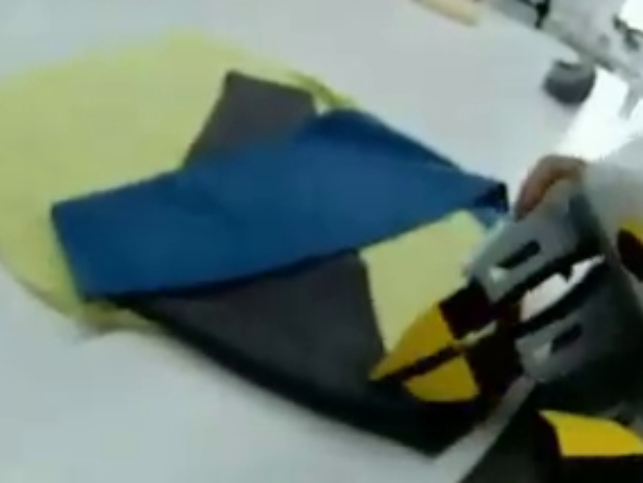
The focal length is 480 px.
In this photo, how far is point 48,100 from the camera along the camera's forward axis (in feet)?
1.09

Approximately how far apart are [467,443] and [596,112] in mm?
983

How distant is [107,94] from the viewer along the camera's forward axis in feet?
1.20

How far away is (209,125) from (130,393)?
0.779 feet

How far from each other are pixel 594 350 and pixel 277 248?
184mm

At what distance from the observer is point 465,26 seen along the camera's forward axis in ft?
3.78

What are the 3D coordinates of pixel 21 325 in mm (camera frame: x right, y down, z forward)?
(-138, 41, 191)

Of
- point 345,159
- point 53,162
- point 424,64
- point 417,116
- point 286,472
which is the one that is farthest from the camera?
point 424,64

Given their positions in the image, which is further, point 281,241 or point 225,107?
point 225,107

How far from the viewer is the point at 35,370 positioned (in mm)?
179

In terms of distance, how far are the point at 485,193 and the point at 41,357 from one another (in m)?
0.35

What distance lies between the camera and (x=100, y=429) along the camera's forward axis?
0.17 meters

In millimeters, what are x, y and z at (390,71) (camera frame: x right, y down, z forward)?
(98, -227, 622)

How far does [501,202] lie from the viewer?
0.41m

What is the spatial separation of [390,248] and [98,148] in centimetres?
21.3

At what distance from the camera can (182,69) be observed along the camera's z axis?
440mm

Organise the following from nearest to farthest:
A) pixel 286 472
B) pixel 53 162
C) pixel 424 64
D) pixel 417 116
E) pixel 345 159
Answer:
pixel 286 472 → pixel 53 162 → pixel 345 159 → pixel 417 116 → pixel 424 64

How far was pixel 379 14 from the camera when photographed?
0.91 m

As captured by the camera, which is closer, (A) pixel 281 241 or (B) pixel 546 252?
(B) pixel 546 252

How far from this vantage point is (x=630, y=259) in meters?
0.16

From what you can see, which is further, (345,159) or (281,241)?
(345,159)

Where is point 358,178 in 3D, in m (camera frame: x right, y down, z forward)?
(0.029, -0.048, 0.369)

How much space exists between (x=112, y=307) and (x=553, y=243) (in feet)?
0.70
